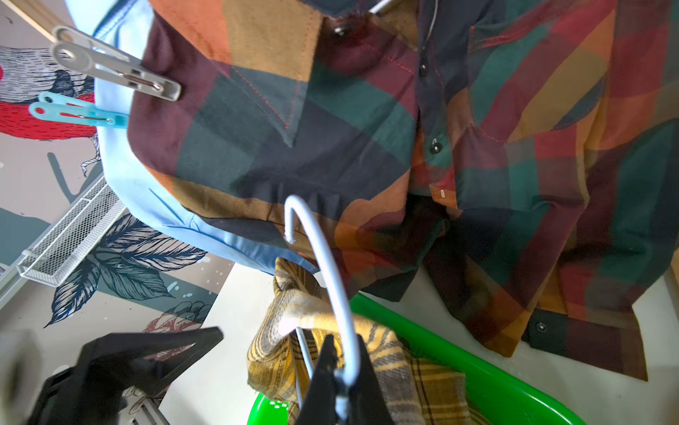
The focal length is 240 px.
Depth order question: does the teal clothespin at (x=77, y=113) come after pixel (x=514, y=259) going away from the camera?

no

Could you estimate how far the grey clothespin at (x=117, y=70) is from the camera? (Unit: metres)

0.135

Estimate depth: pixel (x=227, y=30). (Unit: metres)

0.129

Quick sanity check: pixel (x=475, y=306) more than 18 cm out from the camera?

yes

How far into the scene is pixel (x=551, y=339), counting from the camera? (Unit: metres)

0.307

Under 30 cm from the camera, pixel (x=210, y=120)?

yes

